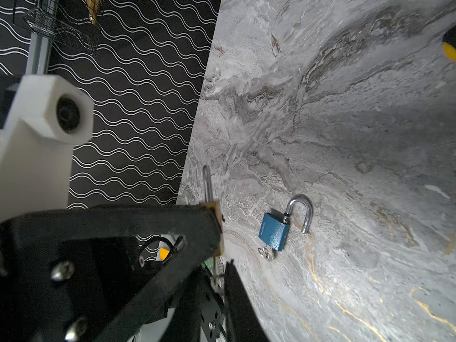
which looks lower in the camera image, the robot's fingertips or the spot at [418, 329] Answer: the spot at [418, 329]
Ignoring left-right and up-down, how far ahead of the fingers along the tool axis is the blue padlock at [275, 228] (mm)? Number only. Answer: 125
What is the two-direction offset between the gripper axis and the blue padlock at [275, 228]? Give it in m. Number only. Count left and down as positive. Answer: [-0.082, 0.093]
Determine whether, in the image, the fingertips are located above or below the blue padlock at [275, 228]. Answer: below
